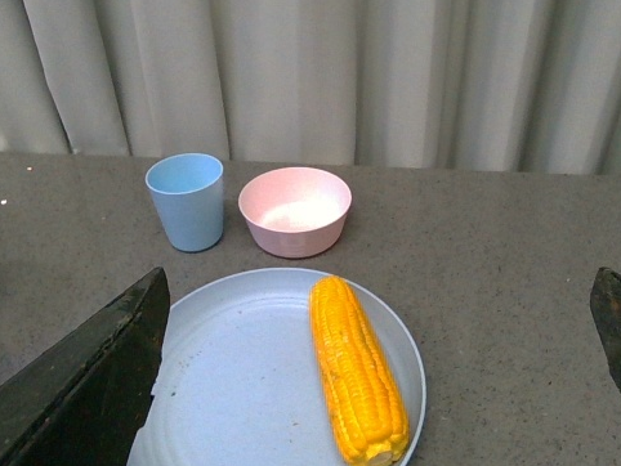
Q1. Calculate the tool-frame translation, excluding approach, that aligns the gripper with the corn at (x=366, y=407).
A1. right 16 millimetres, then down 230 millimetres

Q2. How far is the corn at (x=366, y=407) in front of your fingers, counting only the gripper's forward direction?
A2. ~131 millimetres

